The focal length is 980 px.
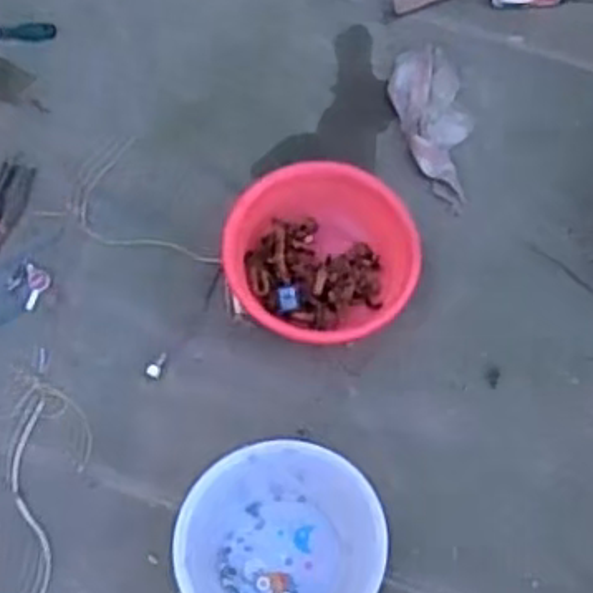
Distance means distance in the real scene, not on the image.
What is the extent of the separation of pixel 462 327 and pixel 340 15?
1.723 ft

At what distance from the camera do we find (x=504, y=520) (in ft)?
4.008

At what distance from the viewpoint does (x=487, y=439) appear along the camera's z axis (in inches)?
49.59

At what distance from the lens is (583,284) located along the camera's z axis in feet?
4.489

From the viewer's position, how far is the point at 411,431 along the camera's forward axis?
126.3 centimetres

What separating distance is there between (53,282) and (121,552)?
38.1cm

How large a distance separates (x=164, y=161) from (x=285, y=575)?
59.7 cm

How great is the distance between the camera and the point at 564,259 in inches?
54.13

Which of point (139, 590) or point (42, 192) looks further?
point (42, 192)

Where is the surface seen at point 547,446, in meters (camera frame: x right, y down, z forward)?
(0.326, 0.195, 1.258)

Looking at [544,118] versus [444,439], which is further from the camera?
[544,118]

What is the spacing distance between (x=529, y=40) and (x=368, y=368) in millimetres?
612

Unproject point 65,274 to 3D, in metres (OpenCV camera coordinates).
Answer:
(-0.315, -0.030, 1.372)

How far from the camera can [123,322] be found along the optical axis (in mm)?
1349

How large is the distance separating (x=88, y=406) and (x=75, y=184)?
324 mm

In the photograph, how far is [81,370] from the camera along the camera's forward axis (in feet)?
4.341

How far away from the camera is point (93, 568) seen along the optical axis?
122.6cm

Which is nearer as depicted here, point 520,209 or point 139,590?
point 139,590

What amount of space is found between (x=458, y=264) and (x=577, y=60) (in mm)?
428

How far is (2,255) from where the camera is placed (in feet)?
4.493

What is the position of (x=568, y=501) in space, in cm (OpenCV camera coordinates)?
(34.5, 25.9, 122.3)
